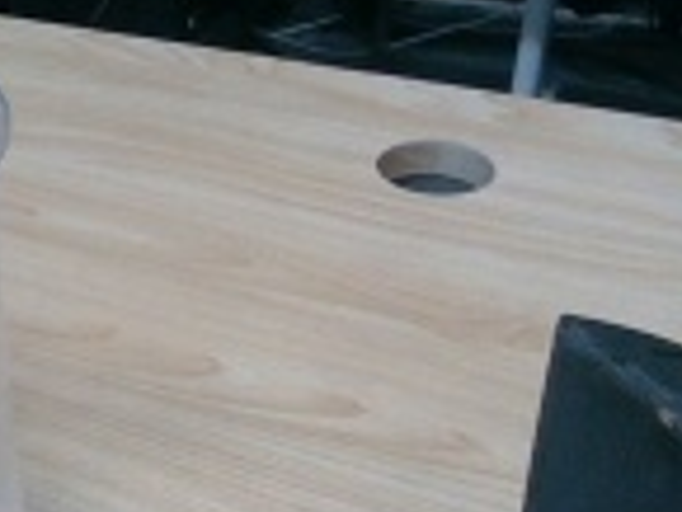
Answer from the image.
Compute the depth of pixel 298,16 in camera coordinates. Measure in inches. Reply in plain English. From the lens, pixel 298,16 is about 88.3 in away.
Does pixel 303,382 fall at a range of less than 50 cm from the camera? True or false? true
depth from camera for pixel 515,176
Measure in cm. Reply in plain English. From the lens, pixel 515,176 is about 46.9 cm away.
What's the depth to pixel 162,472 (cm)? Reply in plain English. Seen from the camera, pixel 162,472 lies at a depth of 30.2 cm.
